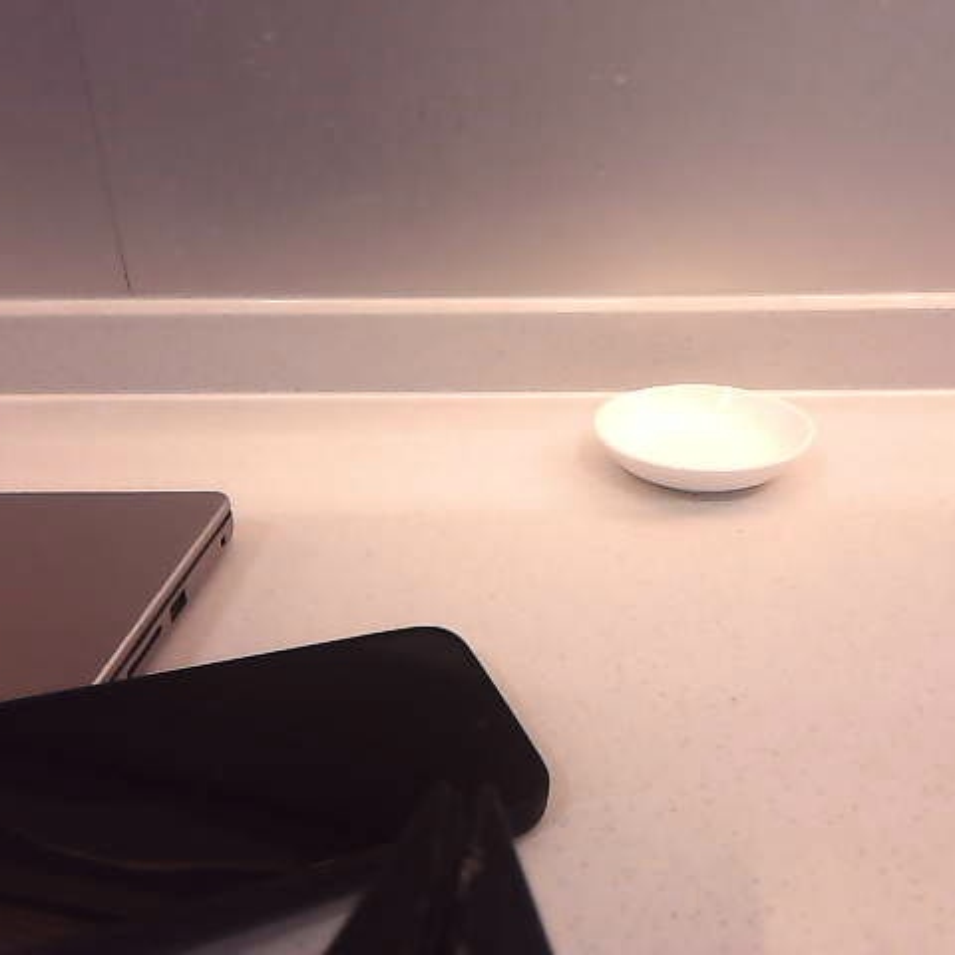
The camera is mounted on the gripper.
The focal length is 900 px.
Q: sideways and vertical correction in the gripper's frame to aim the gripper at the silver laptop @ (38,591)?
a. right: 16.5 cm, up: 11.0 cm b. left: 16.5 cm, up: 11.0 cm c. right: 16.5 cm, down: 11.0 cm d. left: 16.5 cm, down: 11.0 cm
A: d
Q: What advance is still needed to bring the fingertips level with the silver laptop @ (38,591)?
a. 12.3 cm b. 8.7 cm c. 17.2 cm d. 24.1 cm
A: c
